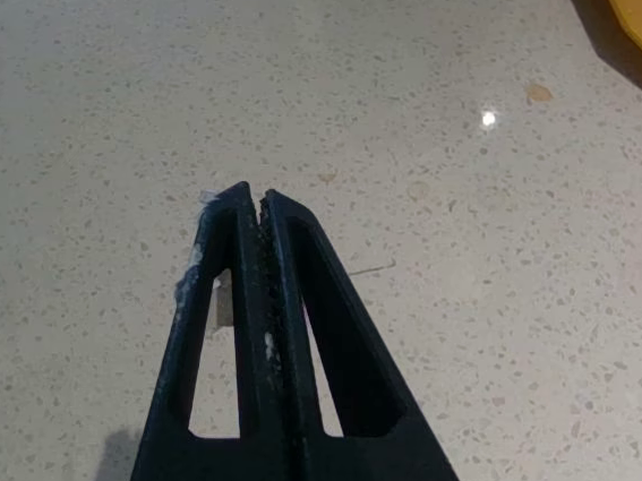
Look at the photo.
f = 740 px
Could you work out the distance between the spot at pixel (x=339, y=36) and the spot at pixel (x=452, y=189) (metres)? Just the number.

0.125

How far away does the spot at pixel (x=348, y=8) sit from the point where this was shot (metres)? Just the number.

0.469

Along the viewing direction, how far away is the spot at pixel (x=392, y=7) (metres)? Just the number.

0.472

Please tell me the depth of the spot at pixel (x=208, y=134) as seen from the camera. (in metres) Just the number.

0.409

